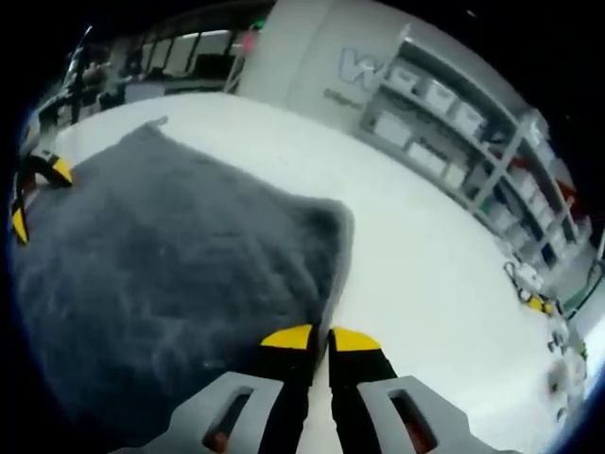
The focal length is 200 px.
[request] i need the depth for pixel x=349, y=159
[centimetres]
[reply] 46.9 centimetres
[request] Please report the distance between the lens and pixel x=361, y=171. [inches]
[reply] 16.9 inches
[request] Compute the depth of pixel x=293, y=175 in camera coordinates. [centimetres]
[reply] 28.6 centimetres
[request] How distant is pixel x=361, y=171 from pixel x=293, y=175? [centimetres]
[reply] 20.6 centimetres
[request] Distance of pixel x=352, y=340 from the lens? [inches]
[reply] 3.4 inches
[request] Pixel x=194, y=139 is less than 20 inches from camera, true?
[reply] yes
